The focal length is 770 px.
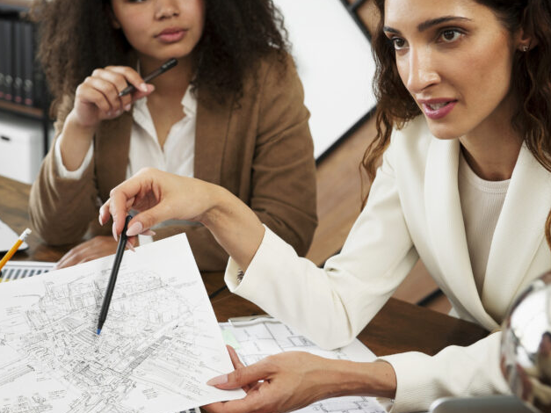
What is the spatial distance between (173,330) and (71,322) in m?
0.14

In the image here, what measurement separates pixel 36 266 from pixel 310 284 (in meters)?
0.55

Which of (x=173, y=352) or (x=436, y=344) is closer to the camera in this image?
(x=173, y=352)

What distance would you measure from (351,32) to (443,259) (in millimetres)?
1546

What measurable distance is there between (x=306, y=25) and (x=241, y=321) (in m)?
1.82

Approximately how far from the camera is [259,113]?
1.81m

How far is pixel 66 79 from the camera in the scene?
1892 millimetres

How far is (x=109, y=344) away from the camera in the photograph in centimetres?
104

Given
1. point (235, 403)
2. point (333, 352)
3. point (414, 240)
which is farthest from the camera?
point (414, 240)

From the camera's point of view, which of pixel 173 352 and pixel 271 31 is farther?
pixel 271 31

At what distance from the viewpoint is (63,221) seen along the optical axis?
5.33ft

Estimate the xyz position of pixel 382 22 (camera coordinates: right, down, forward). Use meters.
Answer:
(0.20, -0.35, 1.48)

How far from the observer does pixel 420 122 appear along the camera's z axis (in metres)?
1.51

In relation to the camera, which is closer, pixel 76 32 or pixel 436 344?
pixel 436 344

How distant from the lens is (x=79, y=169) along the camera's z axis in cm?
174

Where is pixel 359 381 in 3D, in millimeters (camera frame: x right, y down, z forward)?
(116, 244, 1094)

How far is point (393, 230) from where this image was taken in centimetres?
148

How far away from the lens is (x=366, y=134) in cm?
283

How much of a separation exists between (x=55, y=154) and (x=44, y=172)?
5 cm

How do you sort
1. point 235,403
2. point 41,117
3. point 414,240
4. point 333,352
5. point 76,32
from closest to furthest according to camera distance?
point 235,403, point 333,352, point 414,240, point 76,32, point 41,117

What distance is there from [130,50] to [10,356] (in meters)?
1.14

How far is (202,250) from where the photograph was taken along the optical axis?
155cm

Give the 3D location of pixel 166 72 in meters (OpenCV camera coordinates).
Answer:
(-0.27, -0.33, 1.89)
